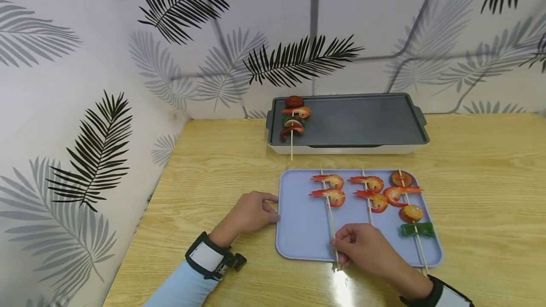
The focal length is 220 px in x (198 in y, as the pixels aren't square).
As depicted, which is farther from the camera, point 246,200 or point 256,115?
point 256,115

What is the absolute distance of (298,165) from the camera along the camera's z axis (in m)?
0.567

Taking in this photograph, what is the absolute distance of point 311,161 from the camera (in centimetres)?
56.7

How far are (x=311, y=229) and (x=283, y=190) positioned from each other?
113mm

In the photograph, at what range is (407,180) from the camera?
486 mm

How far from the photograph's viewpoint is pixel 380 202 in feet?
1.552

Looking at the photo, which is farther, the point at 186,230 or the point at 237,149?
the point at 237,149

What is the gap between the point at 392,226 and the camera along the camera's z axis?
0.448 metres

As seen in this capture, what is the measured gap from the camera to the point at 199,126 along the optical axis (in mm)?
705

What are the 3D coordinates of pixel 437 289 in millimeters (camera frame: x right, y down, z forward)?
(222, 201, 295)

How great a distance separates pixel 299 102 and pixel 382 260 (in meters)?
0.424

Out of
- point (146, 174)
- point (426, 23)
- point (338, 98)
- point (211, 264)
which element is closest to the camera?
point (211, 264)

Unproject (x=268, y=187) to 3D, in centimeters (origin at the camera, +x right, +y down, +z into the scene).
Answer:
(-0.8, 9.1, 53.4)

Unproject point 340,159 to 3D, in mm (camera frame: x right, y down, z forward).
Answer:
(175, 15, 564)

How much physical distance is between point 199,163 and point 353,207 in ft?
1.365

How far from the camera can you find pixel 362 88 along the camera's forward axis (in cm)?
58.2

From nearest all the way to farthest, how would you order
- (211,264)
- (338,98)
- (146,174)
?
(211,264), (146,174), (338,98)

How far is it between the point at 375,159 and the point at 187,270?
1.565 ft

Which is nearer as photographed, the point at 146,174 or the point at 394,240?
the point at 394,240

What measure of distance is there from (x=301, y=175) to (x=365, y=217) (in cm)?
17.0

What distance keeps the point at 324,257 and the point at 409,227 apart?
17.7 cm

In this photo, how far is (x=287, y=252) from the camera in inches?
17.00

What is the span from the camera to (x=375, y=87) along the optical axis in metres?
0.574
